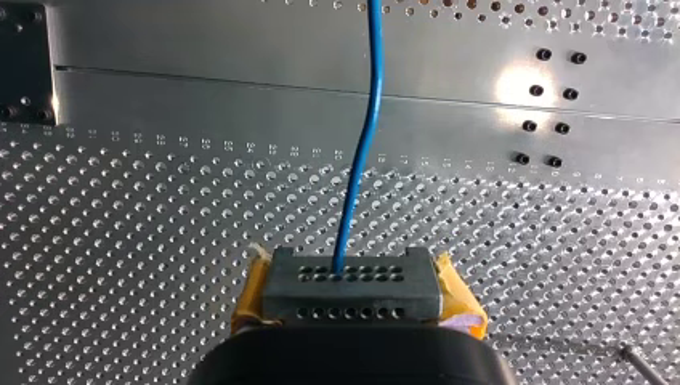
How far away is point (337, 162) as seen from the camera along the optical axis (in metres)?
0.442

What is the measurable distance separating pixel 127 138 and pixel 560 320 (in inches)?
17.89

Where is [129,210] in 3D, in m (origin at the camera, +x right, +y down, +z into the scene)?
(-0.200, 0.005, 0.454)

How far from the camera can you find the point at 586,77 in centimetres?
42.0

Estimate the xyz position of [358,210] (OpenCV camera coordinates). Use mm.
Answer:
(15, 5, 457)

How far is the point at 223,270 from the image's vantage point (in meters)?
0.477

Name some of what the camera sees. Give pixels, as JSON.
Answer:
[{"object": "blue cable", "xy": [360, 169]}]

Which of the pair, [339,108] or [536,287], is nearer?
[339,108]

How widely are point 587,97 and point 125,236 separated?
1.447 ft

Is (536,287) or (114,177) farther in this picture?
(536,287)

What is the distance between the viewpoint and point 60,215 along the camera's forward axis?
455mm

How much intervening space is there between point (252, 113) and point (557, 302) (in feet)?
1.151

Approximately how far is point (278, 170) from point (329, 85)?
90 mm

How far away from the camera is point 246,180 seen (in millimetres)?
447

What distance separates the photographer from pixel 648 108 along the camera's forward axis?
0.428 m

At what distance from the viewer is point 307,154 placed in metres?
0.440

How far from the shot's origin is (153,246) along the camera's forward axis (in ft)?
1.527

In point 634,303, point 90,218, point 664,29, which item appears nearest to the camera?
point 664,29
